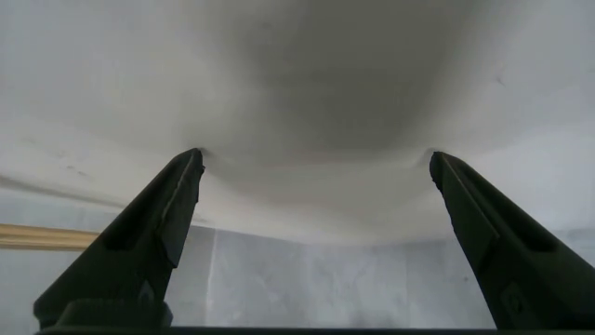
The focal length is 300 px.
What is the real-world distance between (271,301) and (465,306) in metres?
0.444

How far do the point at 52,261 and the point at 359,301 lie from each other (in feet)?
1.968

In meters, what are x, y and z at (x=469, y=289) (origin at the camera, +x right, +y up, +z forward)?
(0.333, -0.237, 0.580)

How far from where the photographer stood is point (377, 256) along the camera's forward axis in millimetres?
677

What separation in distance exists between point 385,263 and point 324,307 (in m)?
0.179

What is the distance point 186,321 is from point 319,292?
1.183ft

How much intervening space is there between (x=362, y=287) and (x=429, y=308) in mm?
140

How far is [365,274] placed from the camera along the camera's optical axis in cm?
67.9

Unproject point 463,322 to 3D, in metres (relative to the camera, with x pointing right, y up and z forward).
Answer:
(0.320, -0.297, 0.576)

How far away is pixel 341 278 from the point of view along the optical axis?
70.4cm

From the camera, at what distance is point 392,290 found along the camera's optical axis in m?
0.644

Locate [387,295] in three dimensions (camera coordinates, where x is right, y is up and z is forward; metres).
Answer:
(0.196, -0.275, 0.648)

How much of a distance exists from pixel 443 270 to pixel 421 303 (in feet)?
0.269

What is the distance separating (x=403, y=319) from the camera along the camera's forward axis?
623 millimetres

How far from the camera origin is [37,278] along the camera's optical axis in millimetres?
509

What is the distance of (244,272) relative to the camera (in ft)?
2.763

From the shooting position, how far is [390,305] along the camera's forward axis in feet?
2.097

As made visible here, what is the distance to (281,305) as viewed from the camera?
767mm
